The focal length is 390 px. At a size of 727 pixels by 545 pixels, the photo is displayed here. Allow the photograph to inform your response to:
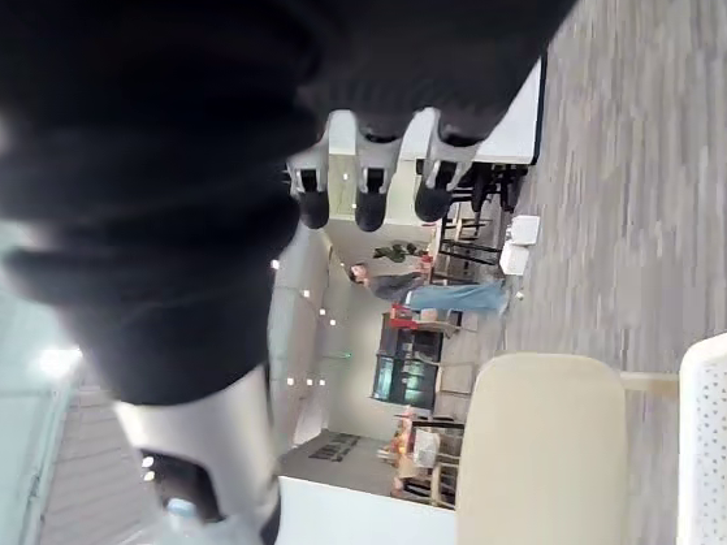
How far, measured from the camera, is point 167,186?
0.146ft

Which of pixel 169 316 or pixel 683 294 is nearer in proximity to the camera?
pixel 169 316

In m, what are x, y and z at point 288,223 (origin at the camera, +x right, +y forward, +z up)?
(-0.012, 0.060, 0.008)

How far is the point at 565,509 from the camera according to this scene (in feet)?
1.672

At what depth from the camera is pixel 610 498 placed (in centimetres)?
49.3

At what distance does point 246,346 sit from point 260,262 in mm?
16

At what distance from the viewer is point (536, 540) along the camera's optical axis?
514 mm

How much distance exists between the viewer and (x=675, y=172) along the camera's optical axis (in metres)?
1.463

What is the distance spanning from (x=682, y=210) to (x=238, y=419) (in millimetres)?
1765

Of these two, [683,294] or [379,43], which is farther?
[683,294]

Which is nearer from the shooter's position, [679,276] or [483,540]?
[483,540]

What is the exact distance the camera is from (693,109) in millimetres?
1379

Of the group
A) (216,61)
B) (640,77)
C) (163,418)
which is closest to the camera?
(216,61)

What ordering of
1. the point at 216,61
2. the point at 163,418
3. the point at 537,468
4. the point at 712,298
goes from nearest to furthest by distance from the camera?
the point at 216,61 → the point at 163,418 → the point at 537,468 → the point at 712,298

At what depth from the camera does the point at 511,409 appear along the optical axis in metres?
0.580

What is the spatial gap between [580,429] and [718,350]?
209 mm

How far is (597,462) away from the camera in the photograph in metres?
0.509

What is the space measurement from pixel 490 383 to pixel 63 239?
633 mm

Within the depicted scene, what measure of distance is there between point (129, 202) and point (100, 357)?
0.030 metres

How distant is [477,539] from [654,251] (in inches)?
57.95

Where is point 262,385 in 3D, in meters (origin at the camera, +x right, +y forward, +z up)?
(-0.019, 0.073, -0.021)

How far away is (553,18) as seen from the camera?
0.069m

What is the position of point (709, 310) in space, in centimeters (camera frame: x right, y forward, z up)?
(105.6, 120.1, -11.6)
